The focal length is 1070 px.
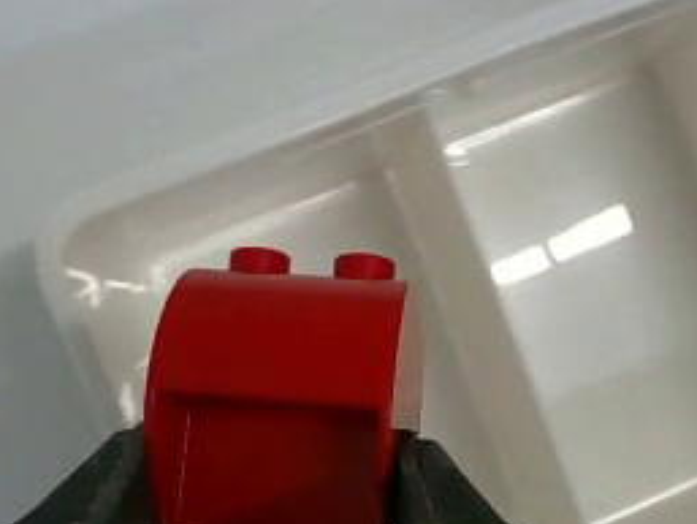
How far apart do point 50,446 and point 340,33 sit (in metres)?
0.143

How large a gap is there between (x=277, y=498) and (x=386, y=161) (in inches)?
6.60

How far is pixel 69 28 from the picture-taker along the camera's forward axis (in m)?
0.299

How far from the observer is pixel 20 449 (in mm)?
291

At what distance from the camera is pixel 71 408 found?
0.963 ft

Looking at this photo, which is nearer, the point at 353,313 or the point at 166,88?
the point at 353,313

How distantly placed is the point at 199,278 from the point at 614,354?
19.3 centimetres

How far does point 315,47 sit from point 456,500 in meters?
0.215

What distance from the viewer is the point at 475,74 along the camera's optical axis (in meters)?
0.230

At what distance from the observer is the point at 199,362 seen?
0.136 metres

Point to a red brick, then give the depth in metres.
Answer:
(277, 389), 0.133 metres

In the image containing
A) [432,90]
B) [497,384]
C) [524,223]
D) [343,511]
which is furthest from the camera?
[524,223]

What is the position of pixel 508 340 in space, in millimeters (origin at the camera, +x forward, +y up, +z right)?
(277, -21, 41)

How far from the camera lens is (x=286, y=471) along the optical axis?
0.134m

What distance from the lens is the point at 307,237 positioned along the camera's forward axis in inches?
11.76

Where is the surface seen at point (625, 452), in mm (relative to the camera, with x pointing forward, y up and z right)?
(310, -56, 81)

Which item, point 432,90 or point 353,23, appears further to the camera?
point 353,23

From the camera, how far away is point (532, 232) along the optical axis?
30.9cm
